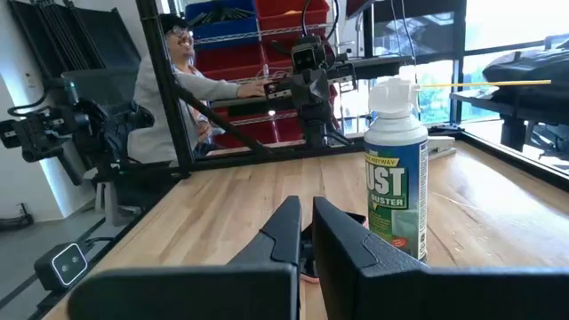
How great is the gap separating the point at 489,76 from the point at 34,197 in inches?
141.93

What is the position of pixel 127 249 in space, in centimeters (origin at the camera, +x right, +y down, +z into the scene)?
(-25.3, 14.2, 45.9)

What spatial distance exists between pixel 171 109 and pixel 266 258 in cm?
74.2

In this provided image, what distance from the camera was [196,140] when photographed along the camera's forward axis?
83.4 centimetres

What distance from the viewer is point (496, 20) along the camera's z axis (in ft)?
10.140

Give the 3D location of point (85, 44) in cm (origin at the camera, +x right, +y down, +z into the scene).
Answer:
(-197.3, -115.0, 281.8)

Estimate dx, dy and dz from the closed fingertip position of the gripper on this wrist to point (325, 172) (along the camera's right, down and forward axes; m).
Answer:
(0.083, 0.007, 0.547)

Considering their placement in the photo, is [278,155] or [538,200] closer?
[538,200]

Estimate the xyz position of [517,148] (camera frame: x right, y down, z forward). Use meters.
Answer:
(0.926, -0.048, 1.128)

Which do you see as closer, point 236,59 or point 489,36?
point 236,59

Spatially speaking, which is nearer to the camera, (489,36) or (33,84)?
(33,84)

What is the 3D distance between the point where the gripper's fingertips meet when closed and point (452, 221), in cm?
37.8

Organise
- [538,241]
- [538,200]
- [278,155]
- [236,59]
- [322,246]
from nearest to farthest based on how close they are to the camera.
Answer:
[322,246] → [538,241] → [538,200] → [278,155] → [236,59]

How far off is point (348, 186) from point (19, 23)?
3.392 meters

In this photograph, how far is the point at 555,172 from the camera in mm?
459

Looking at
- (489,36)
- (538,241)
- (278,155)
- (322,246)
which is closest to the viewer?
(322,246)

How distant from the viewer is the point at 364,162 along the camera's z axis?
678mm

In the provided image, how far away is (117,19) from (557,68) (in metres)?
3.787

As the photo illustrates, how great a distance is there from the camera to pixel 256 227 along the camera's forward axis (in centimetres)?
47.3

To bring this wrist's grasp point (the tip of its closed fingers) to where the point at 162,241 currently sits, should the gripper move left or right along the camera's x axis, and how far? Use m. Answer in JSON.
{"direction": "left", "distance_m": 0.211}

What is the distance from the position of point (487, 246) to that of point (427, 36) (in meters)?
3.796

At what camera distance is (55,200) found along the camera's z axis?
2.654 meters

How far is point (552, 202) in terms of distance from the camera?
41.5 cm

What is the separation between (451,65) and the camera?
3.470 m

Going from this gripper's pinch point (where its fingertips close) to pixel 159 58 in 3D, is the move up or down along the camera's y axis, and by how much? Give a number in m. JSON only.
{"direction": "up", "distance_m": 0.266}

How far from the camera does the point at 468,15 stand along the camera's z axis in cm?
326.7

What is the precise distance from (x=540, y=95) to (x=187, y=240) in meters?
1.174
